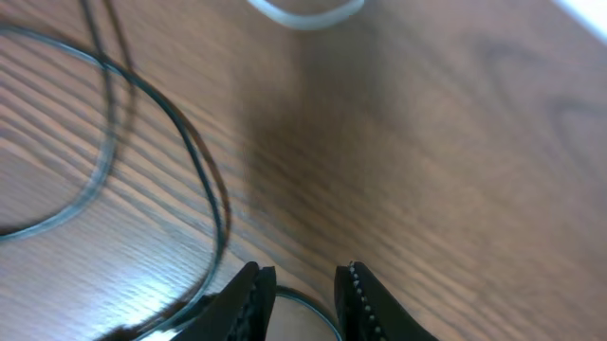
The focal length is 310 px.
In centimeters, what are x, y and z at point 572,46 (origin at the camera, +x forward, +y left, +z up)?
(28.1, -24.6, 11.4)

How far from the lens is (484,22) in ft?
0.85

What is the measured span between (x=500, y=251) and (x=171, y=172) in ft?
0.84

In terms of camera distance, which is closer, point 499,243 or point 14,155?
point 14,155

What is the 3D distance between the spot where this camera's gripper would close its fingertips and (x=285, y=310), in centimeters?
12.6

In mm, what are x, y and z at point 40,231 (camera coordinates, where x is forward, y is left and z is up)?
(177, 154, -35)

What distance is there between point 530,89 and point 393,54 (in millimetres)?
134

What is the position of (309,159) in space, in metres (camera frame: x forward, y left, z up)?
(0.217, -0.003, 0.008)

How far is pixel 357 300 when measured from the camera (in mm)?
90

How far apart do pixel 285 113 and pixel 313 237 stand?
0.09 m

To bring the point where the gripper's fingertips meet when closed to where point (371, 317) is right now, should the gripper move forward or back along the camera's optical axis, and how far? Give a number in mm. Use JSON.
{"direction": "back", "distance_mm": 22}

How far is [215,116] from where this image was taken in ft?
0.67

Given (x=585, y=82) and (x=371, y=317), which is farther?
(x=585, y=82)

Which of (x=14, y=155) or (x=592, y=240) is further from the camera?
(x=592, y=240)

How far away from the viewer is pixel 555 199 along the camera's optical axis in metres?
0.27

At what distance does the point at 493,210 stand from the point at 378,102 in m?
0.13

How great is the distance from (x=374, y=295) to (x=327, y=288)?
147 millimetres

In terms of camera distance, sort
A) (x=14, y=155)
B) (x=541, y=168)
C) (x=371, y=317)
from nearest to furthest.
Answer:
(x=371, y=317)
(x=14, y=155)
(x=541, y=168)

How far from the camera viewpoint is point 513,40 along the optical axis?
0.27 m

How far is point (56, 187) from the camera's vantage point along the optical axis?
0.18 m

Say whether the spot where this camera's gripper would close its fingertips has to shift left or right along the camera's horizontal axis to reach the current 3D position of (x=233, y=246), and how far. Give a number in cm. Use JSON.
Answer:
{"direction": "left", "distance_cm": 4.6}

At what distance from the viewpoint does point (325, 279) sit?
0.701ft

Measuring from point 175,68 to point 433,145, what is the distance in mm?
195

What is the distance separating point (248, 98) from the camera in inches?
8.28

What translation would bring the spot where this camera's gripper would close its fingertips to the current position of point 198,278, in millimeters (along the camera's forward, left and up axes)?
(100, 67, -34)

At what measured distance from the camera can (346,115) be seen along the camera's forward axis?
0.23 metres

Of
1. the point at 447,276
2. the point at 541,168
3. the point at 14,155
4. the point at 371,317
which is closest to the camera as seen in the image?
the point at 371,317
